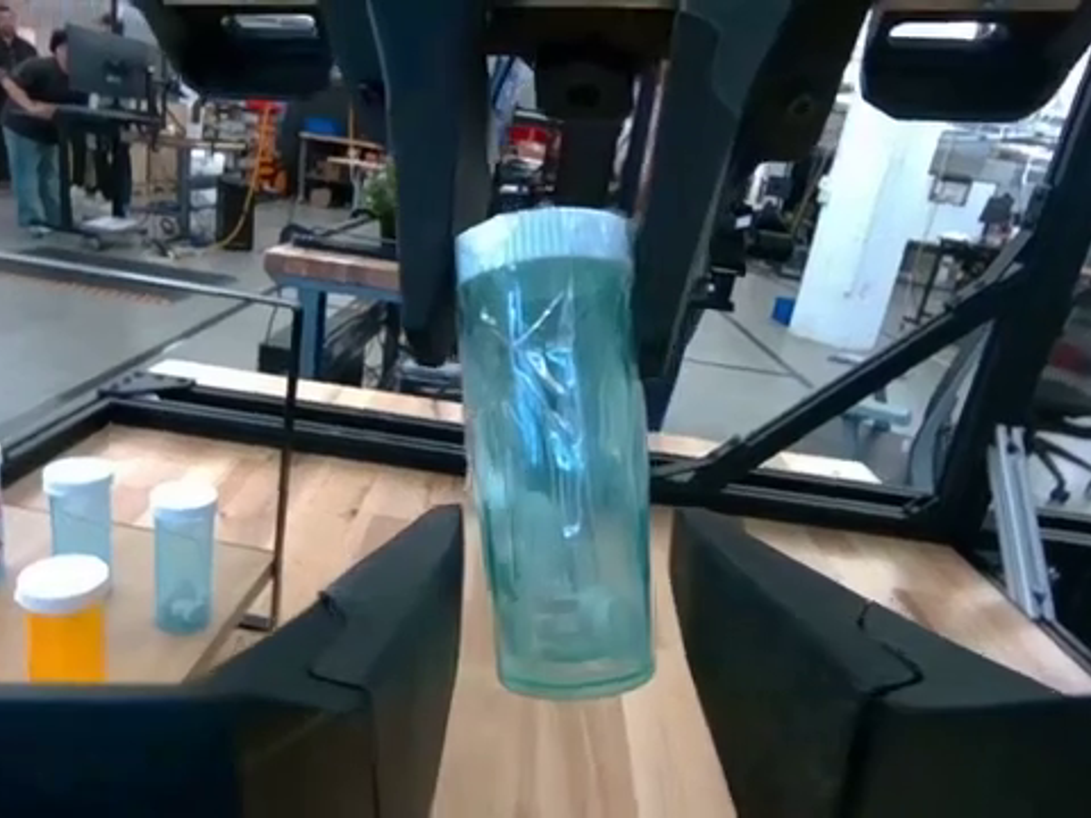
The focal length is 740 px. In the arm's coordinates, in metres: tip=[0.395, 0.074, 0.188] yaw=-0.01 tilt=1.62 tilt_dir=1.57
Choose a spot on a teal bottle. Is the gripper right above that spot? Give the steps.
Teal bottle: at (551, 385)
Where the gripper would land: (582, 543)
Gap right in the picture ≈ -0.008 m
Gap up in the picture ≈ 0.006 m
Picture right, in the arm's axes = (cos(yaw), sin(yaw)) = (cos(-0.01), sin(-0.01)) = (1.000, -0.010)
Picture up, in the arm's axes = (-sin(yaw), cos(yaw)) = (0.010, 1.000)
Move = gap right × picture right + gap up × picture up = -0.008 × (1.000, -0.010) + 0.006 × (0.010, 1.000) = (-0.008, 0.006) m
New position = tip + move = (0.395, 0.074) + (-0.008, 0.006) = (0.387, 0.080) m
Length of the move = √((-0.008)² + 0.006²) = 0.010 m
Lined up (within 0.02 m)? 0.010 < 0.02, so yes
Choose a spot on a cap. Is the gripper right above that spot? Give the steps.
Cap: at (62, 587)
Where the gripper would land: (582, 543)
Gap right in the picture ≈ -0.146 m
Gap up in the picture ≈ 0.111 m, ignoring height (the point only appears below the landing spot because of the viewpoint)
Picture right, in the arm's axes = (cos(yaw), sin(yaw)) = (cos(-0.01), sin(-0.01)) = (1.000, -0.010)
Picture up, in the arm's axes = (-sin(yaw), cos(yaw)) = (0.010, 1.000)
Move = gap right × picture right + gap up × picture up = -0.146 × (1.000, -0.010) + 0.111 × (0.010, 1.000) = (-0.145, 0.112) m
New position = tip + move = (0.395, 0.074) + (-0.145, 0.112) = (0.250, 0.186) m
Length of the move = √((-0.145)² + 0.112²) = 0.183 m
Lined up (within 0.02 m)? 0.183 ≥ 0.02, so no
